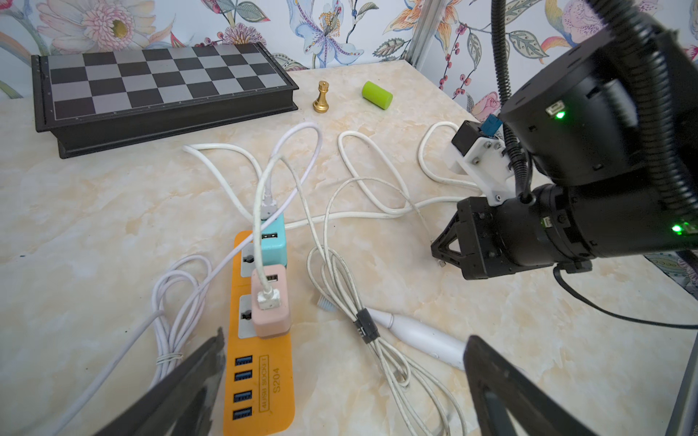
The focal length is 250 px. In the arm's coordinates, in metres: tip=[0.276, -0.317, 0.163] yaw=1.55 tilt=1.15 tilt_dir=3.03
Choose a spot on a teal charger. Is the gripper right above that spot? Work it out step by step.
Teal charger: pixel (275, 256)
Spot straight below the gripper: (309, 389)
Gap right in the image: about -0.043 m
Gap up in the image: about 0.081 m
Image right, in the arm's axes = (cos(yaw), sin(yaw)) = (cos(1.55), sin(1.55)) = (0.021, 1.000)
Image up, in the arm's axes = (-sin(yaw), cos(yaw)) = (-1.000, 0.021)
Move = gap right * image right + gap up * image up = -0.043 * (0.021, 1.000) + 0.081 * (-1.000, 0.021) = (-0.082, -0.041) m
Goal = tip + move = (0.276, -0.317) + (-0.082, -0.041) = (0.194, -0.358) m
Length of the move = sqrt((-0.082)^2 + (-0.041)^2) = 0.092 m
Lined up (within 0.02 m)? 0.092 >= 0.02, so no
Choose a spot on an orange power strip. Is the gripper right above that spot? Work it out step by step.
Orange power strip: pixel (260, 402)
Spot straight below the gripper: (309, 389)
Gap right in the image: about -0.037 m
Gap up in the image: about -0.011 m
Image right, in the arm's axes = (cos(yaw), sin(yaw)) = (cos(1.55), sin(1.55)) = (0.021, 1.000)
Image up, in the arm's axes = (-sin(yaw), cos(yaw)) = (-1.000, 0.021)
Move = gap right * image right + gap up * image up = -0.037 * (0.021, 1.000) + (-0.011) * (-1.000, 0.021) = (0.010, -0.037) m
Goal = tip + move = (0.276, -0.317) + (0.010, -0.037) = (0.286, -0.354) m
Length of the move = sqrt(0.010^2 + (-0.037)^2) = 0.038 m
Lined up (within 0.02 m)? 0.038 >= 0.02, so no
